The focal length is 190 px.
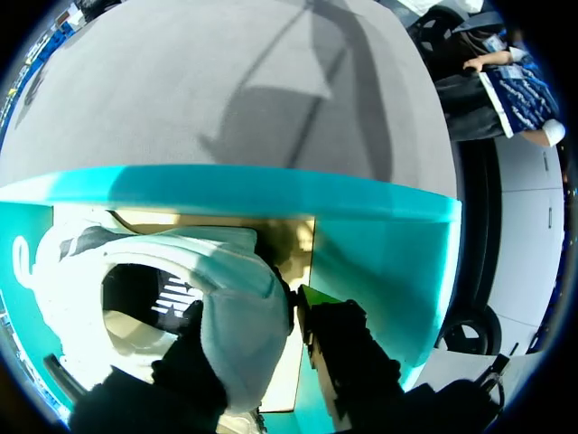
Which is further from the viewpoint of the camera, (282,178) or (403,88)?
(403,88)

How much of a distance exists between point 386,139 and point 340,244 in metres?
0.163

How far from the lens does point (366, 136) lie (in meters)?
0.191

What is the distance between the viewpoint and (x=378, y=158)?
0.193 m

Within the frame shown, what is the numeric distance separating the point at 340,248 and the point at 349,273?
2.0 centimetres

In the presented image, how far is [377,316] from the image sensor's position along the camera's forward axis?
0.240 feet

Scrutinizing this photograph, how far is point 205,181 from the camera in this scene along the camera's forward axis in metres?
0.031

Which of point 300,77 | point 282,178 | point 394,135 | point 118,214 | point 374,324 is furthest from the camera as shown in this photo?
point 394,135

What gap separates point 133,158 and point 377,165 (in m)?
0.268

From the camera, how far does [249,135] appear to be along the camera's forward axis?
6.65 inches

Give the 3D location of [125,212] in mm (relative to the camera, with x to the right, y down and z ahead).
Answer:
(-156, -4, 142)

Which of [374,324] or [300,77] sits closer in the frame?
[374,324]

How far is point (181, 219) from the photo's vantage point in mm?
152

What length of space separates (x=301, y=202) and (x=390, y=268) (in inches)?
2.48

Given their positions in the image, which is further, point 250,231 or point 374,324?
point 250,231

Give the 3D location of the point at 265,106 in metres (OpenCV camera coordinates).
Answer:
(-0.017, -0.112, 0.171)

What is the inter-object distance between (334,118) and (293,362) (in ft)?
0.895

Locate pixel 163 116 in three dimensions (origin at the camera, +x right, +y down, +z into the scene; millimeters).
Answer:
(-125, -106, 153)

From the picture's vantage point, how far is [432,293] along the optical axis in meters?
0.046

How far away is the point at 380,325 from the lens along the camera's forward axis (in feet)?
0.228

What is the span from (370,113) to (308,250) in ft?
0.590

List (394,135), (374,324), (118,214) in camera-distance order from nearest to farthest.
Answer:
1. (374,324)
2. (118,214)
3. (394,135)

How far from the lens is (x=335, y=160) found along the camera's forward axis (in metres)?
0.183
